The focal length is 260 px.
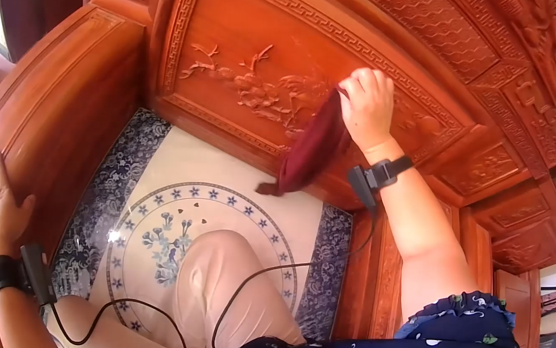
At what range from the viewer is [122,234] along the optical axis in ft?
1.528

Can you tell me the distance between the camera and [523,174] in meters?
0.391

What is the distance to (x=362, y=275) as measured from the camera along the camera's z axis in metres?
0.583

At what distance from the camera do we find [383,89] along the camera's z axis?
32.3 cm

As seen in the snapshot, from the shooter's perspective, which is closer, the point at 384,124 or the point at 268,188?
the point at 384,124

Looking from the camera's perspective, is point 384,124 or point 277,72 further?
point 277,72

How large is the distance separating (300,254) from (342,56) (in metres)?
0.466

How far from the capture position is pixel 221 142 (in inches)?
23.54

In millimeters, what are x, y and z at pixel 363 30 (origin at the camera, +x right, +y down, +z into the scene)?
(111, -197, 300)

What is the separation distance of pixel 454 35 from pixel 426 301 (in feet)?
1.128

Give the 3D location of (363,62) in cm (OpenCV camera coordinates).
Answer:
(12.1, -16.5, 34.0)

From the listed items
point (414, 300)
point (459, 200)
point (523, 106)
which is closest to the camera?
point (414, 300)

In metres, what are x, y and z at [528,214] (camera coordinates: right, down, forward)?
(0.770, 0.136, 0.510)

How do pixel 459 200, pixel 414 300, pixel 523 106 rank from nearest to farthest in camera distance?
pixel 414 300 → pixel 523 106 → pixel 459 200

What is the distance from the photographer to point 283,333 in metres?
0.415

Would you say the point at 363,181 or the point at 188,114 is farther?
the point at 188,114

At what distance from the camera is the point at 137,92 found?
545 millimetres

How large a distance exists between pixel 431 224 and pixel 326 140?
0.228m

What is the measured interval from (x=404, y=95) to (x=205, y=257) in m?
0.418

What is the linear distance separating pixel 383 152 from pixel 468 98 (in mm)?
178

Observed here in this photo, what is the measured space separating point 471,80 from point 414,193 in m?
0.202

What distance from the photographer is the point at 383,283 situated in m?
0.507

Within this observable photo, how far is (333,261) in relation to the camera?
643mm
